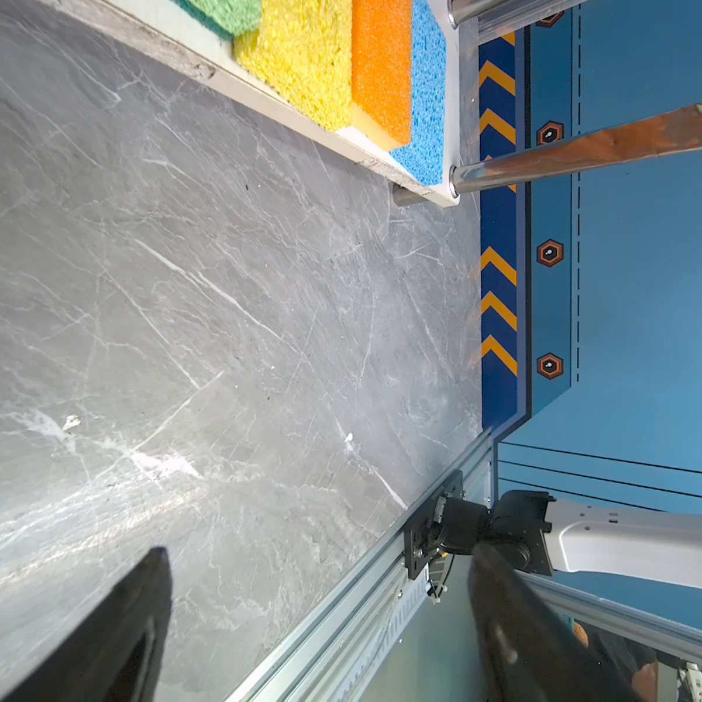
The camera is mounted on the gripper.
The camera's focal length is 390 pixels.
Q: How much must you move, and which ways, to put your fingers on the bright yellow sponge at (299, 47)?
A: Left by 0.8 cm, up by 12.2 cm and forward by 16.5 cm
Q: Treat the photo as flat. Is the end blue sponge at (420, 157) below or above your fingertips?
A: Above
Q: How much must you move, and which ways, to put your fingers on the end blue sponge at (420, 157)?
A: Right by 8.1 cm, up by 7.3 cm and forward by 27.3 cm
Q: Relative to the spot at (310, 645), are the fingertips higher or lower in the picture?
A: Higher
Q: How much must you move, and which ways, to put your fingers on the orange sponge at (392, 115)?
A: Right by 5.0 cm, up by 9.8 cm and forward by 23.4 cm
